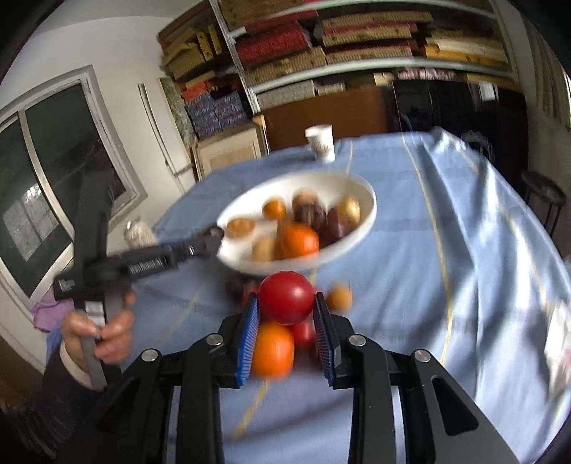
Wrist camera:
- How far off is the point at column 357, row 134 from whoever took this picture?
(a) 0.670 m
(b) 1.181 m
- b
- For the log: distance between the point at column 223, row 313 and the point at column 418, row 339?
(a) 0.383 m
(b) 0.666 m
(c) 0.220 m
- c
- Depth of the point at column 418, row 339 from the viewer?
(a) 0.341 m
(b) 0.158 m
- b
